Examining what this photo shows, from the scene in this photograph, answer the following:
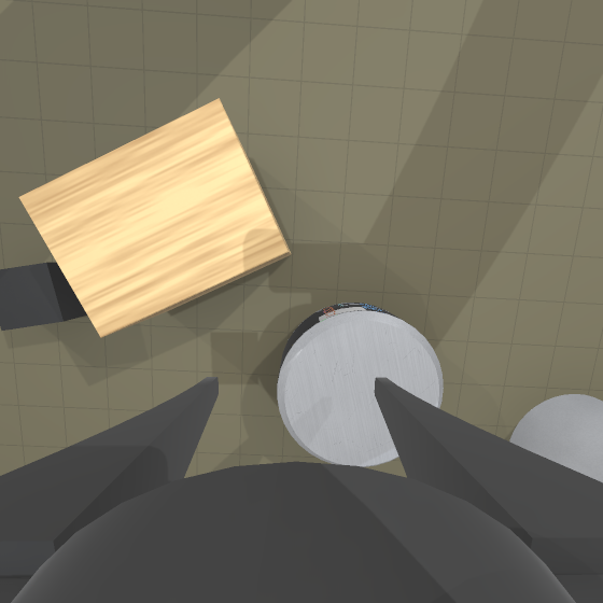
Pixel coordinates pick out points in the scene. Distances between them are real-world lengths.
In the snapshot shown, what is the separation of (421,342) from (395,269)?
0.159 ft

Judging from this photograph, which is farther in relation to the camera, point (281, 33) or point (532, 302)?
point (532, 302)

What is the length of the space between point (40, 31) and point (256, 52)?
11.1 cm

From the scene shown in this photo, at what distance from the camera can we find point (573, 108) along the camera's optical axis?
151 millimetres

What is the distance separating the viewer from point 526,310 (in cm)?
16.7

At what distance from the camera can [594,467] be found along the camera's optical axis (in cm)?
13.5

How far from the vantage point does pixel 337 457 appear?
141mm

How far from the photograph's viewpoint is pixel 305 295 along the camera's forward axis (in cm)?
16.4

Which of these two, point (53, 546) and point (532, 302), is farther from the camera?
point (532, 302)

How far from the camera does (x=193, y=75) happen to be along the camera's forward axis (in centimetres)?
14.6

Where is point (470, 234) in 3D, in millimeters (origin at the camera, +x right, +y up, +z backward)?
(98, 39, -160)

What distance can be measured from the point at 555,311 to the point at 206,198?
0.20 meters

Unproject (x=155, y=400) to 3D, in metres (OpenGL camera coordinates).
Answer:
(-0.091, -0.062, -0.172)

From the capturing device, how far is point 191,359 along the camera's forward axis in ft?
0.55

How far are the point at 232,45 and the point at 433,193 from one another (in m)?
0.13

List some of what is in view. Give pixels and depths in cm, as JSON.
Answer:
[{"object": "can", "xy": [344, 381], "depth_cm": 13.5}, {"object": "block", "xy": [158, 221], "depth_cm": 10.2}]

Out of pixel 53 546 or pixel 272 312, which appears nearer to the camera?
pixel 53 546

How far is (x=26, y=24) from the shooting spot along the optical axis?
14.1cm
